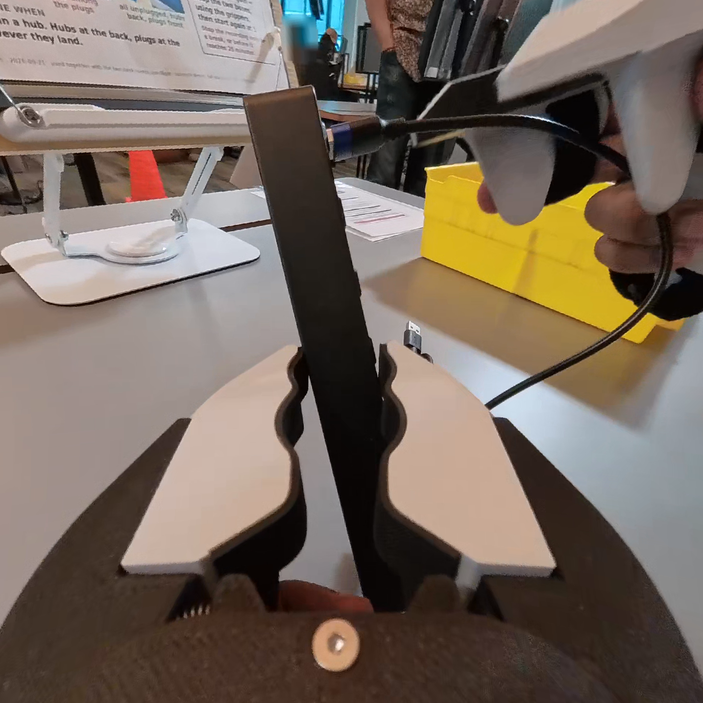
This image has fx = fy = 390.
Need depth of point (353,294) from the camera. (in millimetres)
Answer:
123 mm
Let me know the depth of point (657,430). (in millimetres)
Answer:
287 mm
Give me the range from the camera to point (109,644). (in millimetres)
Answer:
50 mm
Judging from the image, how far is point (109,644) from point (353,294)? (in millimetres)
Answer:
98 mm
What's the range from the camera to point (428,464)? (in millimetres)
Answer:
81 mm
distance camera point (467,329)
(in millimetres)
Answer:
381 mm
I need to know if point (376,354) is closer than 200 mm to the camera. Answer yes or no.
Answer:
No
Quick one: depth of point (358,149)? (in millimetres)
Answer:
128 mm
